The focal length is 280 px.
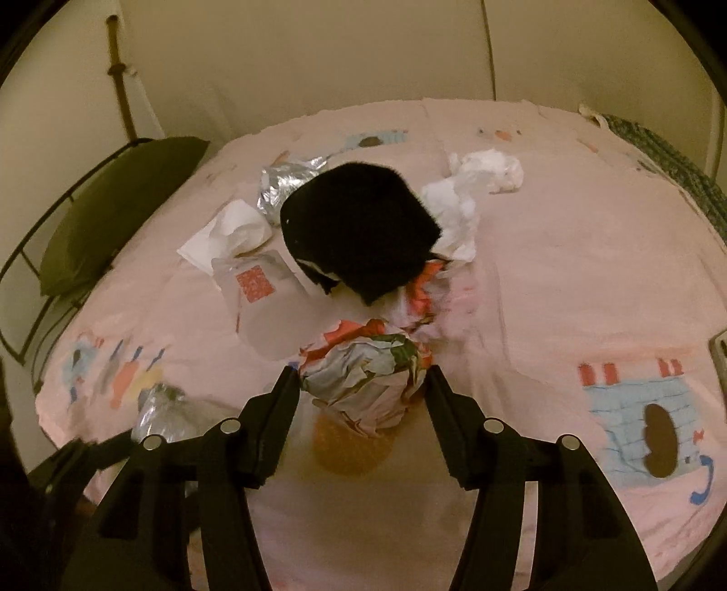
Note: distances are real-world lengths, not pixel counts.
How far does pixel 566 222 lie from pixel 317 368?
0.26 meters

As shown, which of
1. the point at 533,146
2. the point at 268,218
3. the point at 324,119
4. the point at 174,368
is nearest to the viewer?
the point at 174,368

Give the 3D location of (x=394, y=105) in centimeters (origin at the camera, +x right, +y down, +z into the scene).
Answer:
(10.1, -54.4, 62.2)

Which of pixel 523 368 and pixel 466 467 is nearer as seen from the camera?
pixel 466 467

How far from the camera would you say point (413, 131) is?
43.7cm

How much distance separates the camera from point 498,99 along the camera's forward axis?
595mm

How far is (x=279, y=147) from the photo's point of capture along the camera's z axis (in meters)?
0.55

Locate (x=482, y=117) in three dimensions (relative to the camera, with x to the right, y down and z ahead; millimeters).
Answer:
(269, -402, 462)

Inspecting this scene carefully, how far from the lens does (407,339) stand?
0.11 meters

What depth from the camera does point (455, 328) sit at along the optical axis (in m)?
0.17

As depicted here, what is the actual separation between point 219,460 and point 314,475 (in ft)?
0.28

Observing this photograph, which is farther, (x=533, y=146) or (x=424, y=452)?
(x=533, y=146)

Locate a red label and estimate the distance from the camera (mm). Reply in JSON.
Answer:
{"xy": [254, 282], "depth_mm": 147}

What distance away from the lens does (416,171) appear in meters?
0.32

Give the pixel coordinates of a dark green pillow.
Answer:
[104, 213]

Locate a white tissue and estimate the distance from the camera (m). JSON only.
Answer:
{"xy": [227, 232], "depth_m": 0.240}

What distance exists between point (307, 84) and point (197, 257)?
0.76 m

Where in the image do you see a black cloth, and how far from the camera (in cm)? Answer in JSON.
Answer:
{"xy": [364, 237], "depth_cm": 12.6}

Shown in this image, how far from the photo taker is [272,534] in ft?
0.35

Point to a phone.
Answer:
(720, 355)

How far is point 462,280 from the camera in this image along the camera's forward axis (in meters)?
0.19

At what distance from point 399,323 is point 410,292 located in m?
0.01

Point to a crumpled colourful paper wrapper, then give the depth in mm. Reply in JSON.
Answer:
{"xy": [368, 368], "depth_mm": 103}
